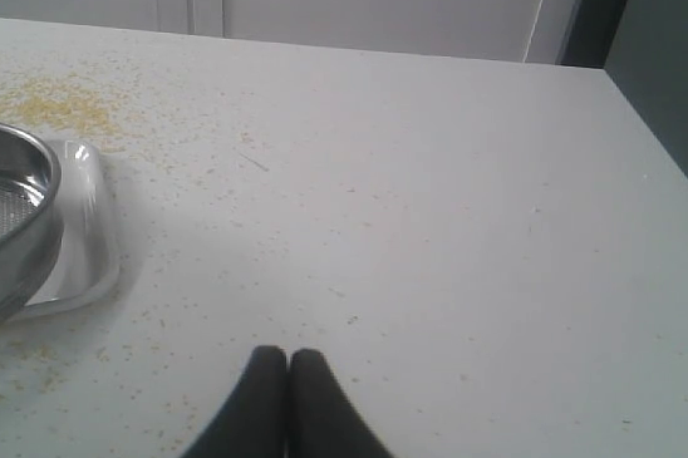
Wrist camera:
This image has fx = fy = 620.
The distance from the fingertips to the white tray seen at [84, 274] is 28.6cm.
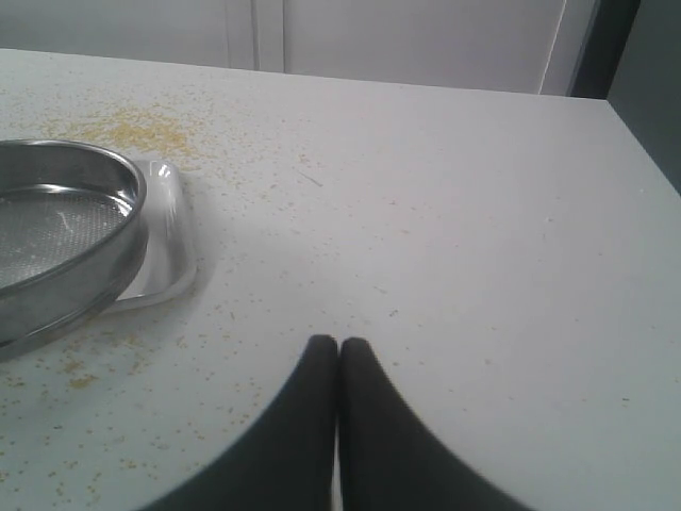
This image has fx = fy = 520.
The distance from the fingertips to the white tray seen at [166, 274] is 28.5cm.
